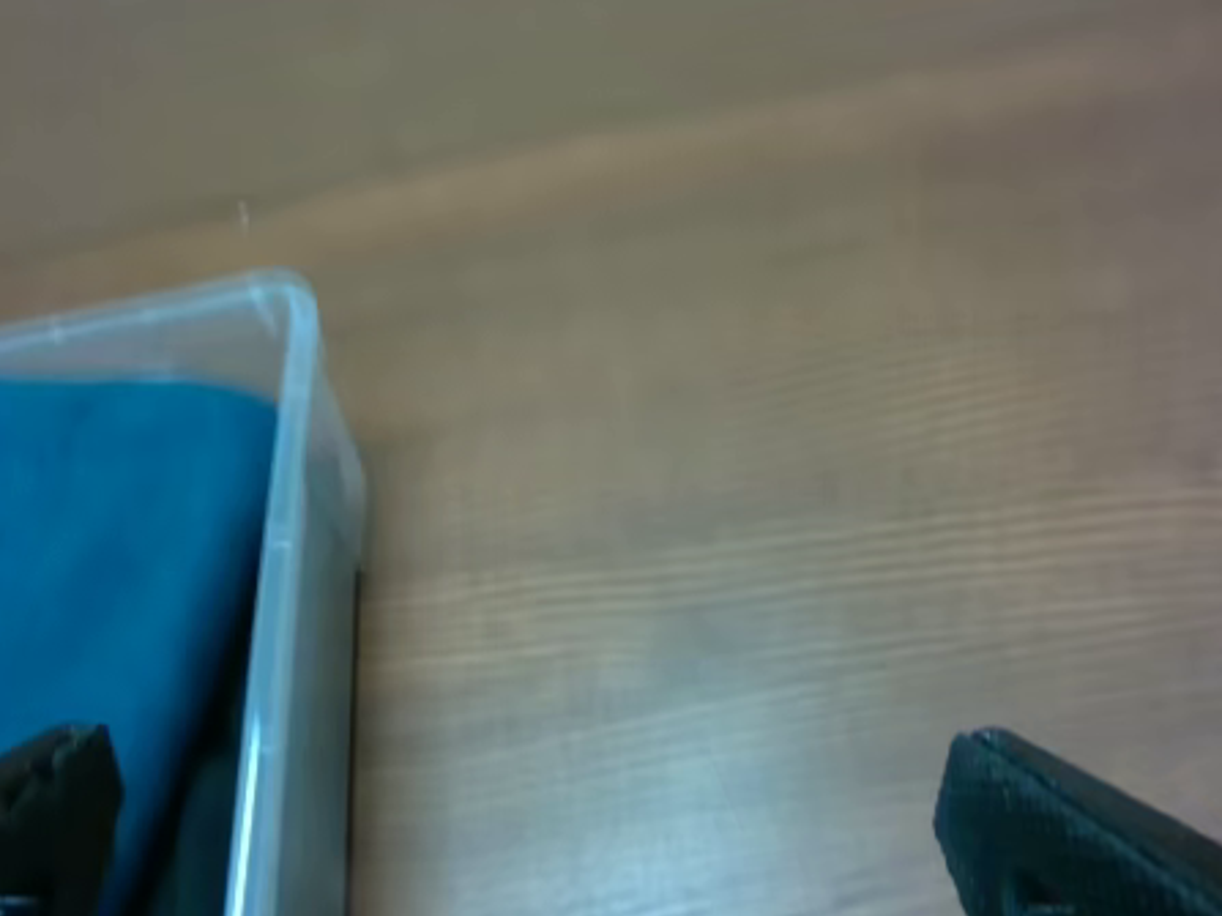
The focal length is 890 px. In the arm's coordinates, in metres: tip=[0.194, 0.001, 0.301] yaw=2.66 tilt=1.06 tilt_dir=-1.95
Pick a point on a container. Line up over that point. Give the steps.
Container: pixel (228, 329)
Going straight down, the gripper lands: below the picture
Offset right in the picture ≈ -0.200 m
Offset up in the picture ≈ 0.289 m
Picture right, in the arm's axes = (cos(yaw), sin(yaw)) = (cos(2.66), sin(2.66)) = (-0.886, 0.463)
Picture up, in the arm's axes = (-sin(yaw), cos(yaw)) = (-0.463, -0.886)
Move = offset right · picture right + offset up · picture up = -0.200 · (-0.886, 0.463) + 0.289 · (-0.463, -0.886) = (0.043, -0.349) m
Target = tip + move = (0.194, 0.001) + (0.043, -0.349) = (0.237, -0.348) m
Distance to move = √(0.043² + (-0.349)²) = 0.352 m
Lined up to begin with (within 0.02 m)? 0.352 ≥ 0.02, so no
